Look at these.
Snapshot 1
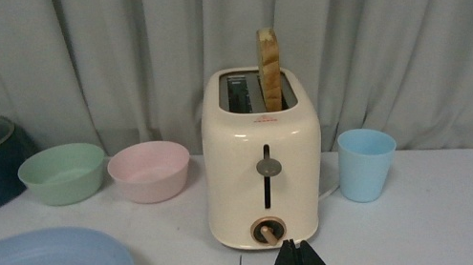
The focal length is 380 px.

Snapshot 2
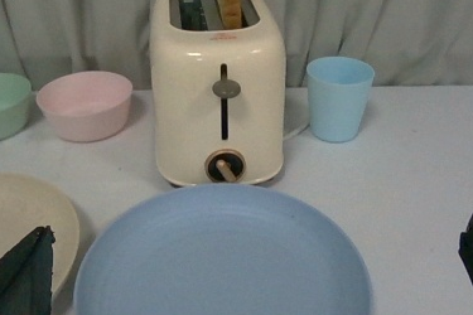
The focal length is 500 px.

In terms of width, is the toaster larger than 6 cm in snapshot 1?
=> Yes
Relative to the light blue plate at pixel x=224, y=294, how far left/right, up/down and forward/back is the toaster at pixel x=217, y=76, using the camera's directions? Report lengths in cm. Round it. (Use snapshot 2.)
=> 0 cm to the left, then 18 cm up, then 4 cm forward
